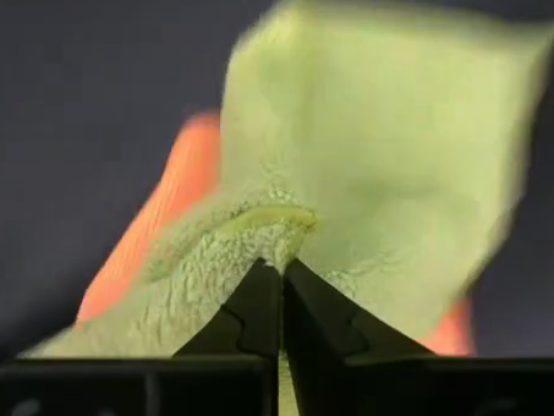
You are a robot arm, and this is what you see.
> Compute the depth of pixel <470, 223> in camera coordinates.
176 mm
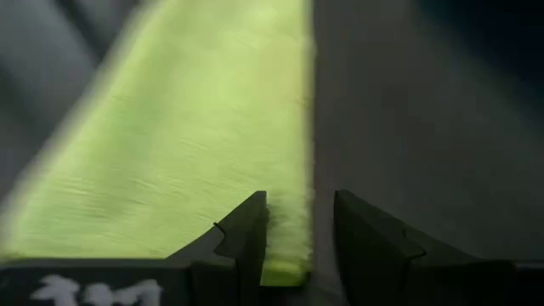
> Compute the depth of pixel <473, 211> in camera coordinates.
111 mm
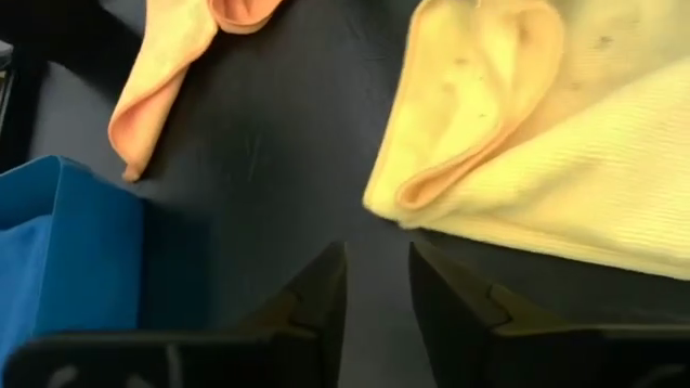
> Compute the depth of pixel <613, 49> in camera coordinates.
179 mm
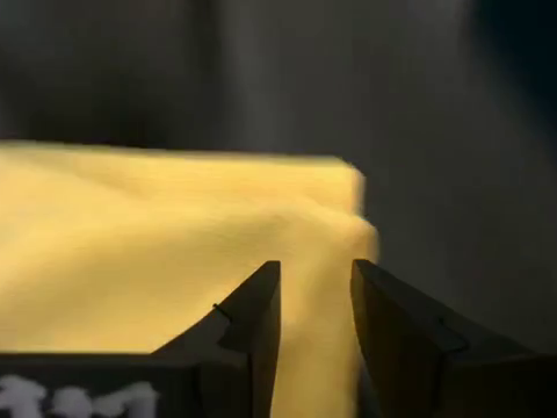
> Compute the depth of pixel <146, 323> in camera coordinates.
129 mm
